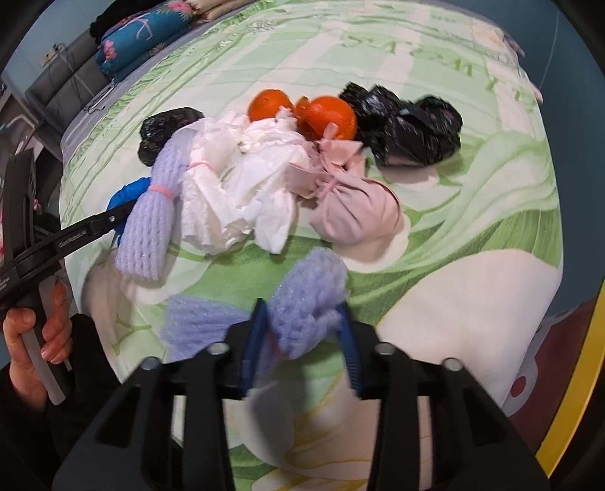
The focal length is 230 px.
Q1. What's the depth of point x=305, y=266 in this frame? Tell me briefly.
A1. Looking through the camera, point x=305, y=266 is about 12.5 centimeters away.

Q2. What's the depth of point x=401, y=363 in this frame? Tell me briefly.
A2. Looking through the camera, point x=401, y=363 is about 6.8 centimeters away.

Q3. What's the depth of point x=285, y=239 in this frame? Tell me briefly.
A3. Looking through the camera, point x=285, y=239 is about 14.9 centimeters away.

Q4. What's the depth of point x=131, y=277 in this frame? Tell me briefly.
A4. Looking through the camera, point x=131, y=277 is about 17.3 centimeters away.

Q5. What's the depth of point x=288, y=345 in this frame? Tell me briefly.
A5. Looking through the camera, point x=288, y=345 is about 10.4 centimeters away.

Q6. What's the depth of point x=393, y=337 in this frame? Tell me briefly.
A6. Looking through the camera, point x=393, y=337 is about 12.0 centimeters away.

